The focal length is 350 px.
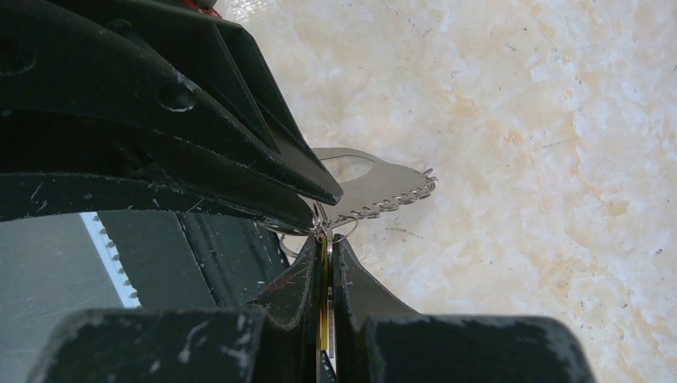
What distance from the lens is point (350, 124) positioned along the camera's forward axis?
0.27 meters

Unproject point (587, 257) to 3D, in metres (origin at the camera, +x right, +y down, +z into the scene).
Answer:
(0.215, 0.055, 0.295)

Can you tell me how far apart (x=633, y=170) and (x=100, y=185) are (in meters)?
0.38

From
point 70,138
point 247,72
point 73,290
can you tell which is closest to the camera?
point 70,138

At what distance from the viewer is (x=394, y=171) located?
0.894 feet

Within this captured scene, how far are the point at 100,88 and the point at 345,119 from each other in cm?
20.8

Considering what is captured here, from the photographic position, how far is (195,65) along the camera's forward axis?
0.379 ft

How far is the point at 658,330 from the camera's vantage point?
1.004ft

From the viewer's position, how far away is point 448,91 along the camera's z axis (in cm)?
27.5

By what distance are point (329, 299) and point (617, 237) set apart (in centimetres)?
30.9

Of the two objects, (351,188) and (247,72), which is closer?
(247,72)

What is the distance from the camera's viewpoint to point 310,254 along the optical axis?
0.12 m

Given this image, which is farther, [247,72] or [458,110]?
[458,110]

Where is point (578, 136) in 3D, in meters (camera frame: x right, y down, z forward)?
(0.200, -0.048, 0.285)

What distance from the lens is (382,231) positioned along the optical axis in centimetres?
28.0

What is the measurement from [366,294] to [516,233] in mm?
250

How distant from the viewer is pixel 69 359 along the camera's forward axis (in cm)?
3.0

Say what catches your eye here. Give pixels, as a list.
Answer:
- keyring [377,189]
